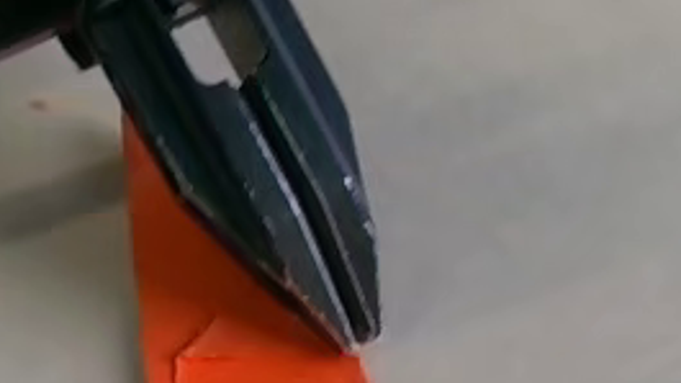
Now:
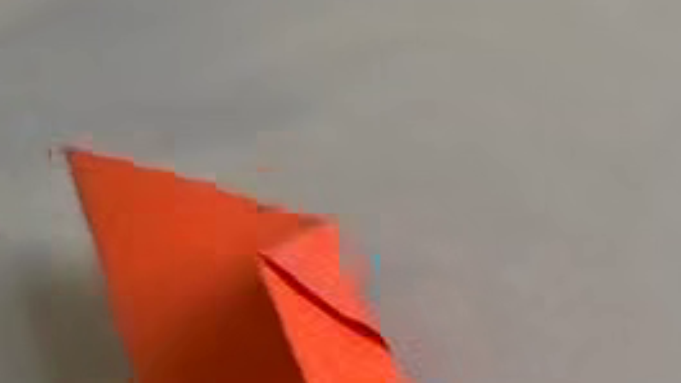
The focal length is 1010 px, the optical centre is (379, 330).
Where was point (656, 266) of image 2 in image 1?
[631, 203]
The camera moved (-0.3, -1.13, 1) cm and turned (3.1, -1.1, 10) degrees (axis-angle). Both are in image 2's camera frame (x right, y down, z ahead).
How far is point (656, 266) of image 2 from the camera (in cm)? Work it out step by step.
Match in image 1: (631, 203)
Lens distortion: small
With the camera's turn undone = (631, 203) rotated by (-3.1, 1.1, -10) degrees = (629, 214)
Parallax in y = 214 - 266 = -52 px
Pixels from centre = 214 - 330 = -116 px
Depth = (focal length * move down - pixels from centre * move ahead) / parallax = (1010 * (-1.13) - (-116) * 1) / (-52) = (-1141.3 - (-116)) / (-52) = -1025.3 / (-52) = 19.7 cm
